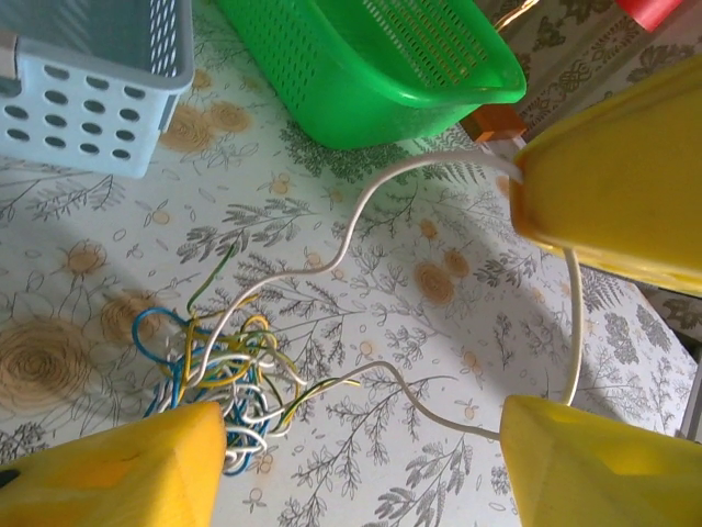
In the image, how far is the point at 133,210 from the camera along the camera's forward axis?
0.790 feet

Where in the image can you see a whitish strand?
[439,423]

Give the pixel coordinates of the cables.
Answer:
(225, 379)

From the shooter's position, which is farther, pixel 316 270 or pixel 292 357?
pixel 316 270

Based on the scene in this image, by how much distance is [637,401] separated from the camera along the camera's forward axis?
0.42m

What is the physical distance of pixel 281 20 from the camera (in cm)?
30.4

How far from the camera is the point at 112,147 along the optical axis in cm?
22.2

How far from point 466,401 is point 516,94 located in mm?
271

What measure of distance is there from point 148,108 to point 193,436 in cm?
17.7

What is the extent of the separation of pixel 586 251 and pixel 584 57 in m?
0.64

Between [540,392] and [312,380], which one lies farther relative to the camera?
[540,392]

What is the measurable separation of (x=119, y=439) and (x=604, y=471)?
0.257ft

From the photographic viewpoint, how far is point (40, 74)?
175 mm

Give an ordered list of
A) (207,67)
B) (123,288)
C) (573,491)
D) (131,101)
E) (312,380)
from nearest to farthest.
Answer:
1. (573,491)
2. (131,101)
3. (123,288)
4. (312,380)
5. (207,67)

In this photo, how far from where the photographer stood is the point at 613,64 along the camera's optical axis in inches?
22.00

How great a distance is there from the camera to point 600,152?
0.215ft

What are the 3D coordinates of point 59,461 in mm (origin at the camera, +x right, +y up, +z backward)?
(-47, -31, -67)

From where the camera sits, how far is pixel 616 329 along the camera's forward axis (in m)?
0.47

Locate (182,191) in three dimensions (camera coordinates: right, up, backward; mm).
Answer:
(-107, 45, -264)
